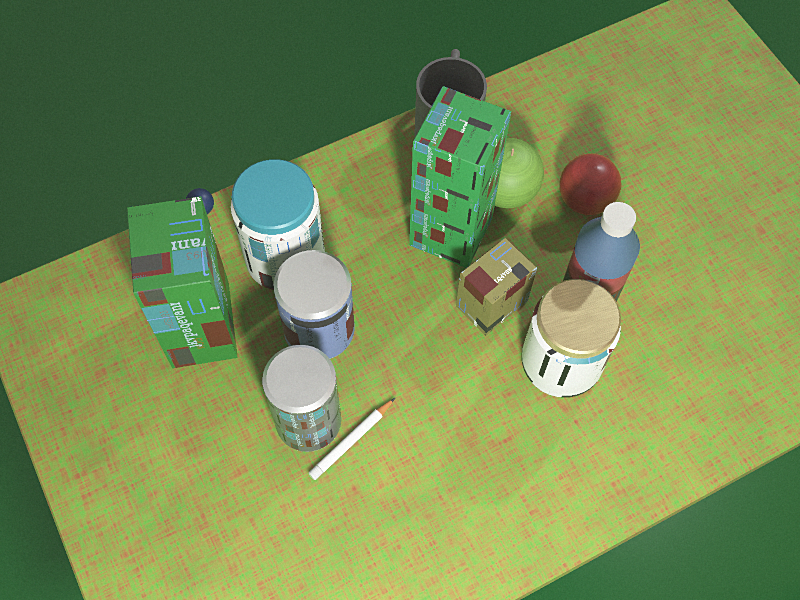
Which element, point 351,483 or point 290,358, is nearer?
point 290,358

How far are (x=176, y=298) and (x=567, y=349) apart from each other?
0.358 m

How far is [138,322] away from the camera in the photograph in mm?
1062

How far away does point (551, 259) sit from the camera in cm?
109.9

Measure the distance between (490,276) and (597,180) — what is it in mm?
171

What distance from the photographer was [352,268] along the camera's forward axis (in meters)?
1.092

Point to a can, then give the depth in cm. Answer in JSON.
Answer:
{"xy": [303, 397], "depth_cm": 89.8}

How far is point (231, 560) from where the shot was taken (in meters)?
0.955

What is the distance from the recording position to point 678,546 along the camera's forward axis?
6.171ft

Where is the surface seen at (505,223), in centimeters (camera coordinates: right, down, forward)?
(11.7, -8.5, 111.8)

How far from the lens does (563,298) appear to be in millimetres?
951

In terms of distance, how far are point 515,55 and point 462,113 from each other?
151.0 cm

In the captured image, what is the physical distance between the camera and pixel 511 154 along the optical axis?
3.511 ft

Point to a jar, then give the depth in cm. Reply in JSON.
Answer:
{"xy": [275, 216], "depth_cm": 96.5}

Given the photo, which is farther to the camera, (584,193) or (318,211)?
(584,193)

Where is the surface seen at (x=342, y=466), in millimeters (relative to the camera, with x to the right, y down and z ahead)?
(-57, 164, 996)

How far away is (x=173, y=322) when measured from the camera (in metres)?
0.945

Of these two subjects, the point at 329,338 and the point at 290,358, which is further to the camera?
the point at 329,338

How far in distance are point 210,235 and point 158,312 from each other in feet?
0.295
